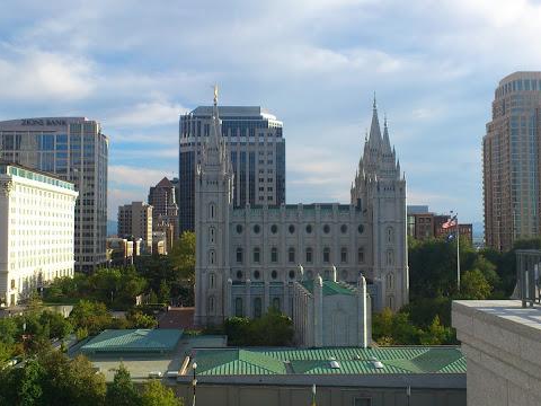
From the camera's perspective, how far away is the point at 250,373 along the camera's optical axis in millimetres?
39934

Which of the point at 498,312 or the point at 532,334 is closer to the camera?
the point at 532,334

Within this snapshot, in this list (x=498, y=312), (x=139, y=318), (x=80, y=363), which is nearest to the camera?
(x=498, y=312)

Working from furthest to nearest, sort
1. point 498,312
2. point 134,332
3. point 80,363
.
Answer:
1. point 134,332
2. point 80,363
3. point 498,312

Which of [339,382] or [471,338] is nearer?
[471,338]

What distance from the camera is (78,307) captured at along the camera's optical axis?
71991 millimetres

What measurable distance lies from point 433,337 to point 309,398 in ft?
73.0

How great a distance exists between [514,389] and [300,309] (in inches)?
2192

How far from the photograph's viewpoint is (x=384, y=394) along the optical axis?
39055 mm

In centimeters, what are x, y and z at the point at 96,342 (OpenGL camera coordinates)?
(-1354, -1082, -5152)

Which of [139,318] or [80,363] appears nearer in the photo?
[80,363]

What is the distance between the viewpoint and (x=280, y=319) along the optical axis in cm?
6391

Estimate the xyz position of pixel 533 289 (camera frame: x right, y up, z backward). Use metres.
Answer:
(5.21, -1.71, -13.15)

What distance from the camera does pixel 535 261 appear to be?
1346cm

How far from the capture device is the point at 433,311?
70372 mm

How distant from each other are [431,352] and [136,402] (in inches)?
836

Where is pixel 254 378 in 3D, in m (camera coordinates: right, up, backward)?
(-0.98, -10.50, -39.75)

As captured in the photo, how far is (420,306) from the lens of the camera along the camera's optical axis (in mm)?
73495

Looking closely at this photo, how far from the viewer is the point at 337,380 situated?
39.5 meters

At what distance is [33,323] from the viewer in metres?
63.1

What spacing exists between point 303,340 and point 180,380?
23093 mm

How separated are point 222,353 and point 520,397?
35977mm

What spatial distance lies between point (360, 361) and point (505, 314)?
106 feet
